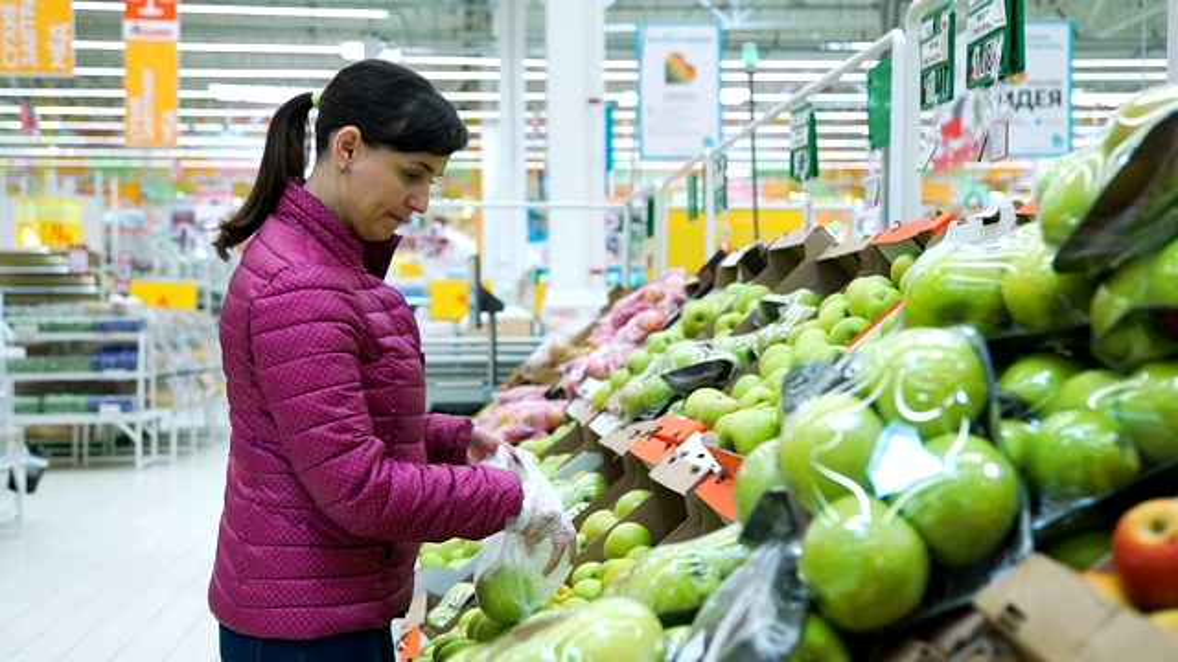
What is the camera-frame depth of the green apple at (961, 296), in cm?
142.3
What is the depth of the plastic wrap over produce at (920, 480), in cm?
118.7
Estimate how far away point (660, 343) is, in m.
4.086
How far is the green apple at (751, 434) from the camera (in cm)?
221.5
